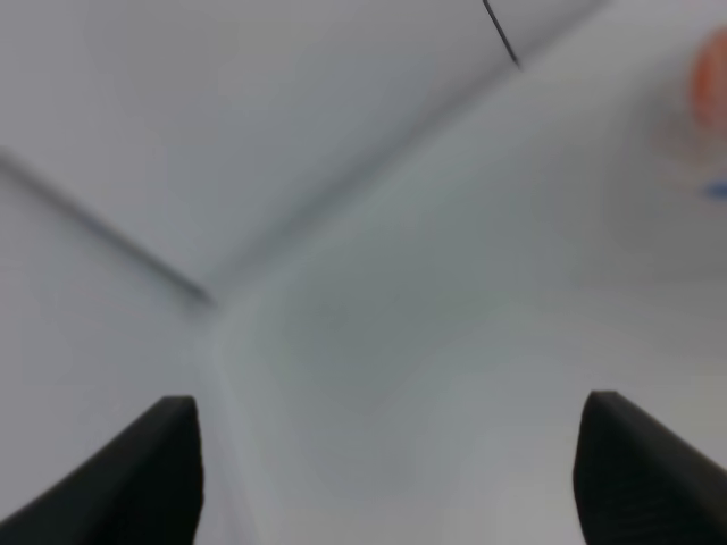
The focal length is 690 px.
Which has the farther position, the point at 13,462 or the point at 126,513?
the point at 13,462

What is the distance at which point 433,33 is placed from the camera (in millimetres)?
611

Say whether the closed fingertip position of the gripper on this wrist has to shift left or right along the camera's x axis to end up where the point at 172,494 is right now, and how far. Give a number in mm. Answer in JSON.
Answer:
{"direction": "left", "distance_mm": 34}

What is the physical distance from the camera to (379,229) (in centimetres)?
64.4

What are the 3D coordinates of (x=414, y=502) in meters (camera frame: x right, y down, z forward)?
(0.033, 0.168, 0.514)

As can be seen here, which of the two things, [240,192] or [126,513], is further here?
[240,192]

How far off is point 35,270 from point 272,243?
23.6 cm

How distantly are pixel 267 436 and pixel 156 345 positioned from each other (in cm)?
16.6

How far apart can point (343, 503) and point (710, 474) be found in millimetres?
480

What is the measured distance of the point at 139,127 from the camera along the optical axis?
59.9 cm

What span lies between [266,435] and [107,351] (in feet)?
0.542

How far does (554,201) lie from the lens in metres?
0.562

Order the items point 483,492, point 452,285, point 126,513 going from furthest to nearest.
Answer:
point 452,285, point 483,492, point 126,513

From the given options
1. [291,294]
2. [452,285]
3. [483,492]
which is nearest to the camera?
[483,492]

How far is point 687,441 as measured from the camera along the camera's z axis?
438 millimetres

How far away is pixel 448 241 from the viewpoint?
0.598 metres

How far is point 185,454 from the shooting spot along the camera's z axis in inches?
4.47

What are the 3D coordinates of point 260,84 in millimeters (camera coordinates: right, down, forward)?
(-95, -167, 600)

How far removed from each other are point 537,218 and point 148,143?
0.344 metres

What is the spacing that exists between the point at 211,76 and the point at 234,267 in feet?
0.786

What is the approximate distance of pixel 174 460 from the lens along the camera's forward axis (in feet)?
0.356

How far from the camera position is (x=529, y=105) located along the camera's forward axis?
2.024ft

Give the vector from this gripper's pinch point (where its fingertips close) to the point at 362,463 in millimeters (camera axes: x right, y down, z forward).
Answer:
(-9, 119, 425)

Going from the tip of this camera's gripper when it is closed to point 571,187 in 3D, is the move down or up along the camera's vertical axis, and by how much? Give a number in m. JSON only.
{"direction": "up", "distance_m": 0.102}

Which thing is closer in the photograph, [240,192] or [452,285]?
[452,285]

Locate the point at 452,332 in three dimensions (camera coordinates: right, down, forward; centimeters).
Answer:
(6.7, 4.5, 55.7)

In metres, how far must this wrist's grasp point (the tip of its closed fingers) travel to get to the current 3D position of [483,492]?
0.394
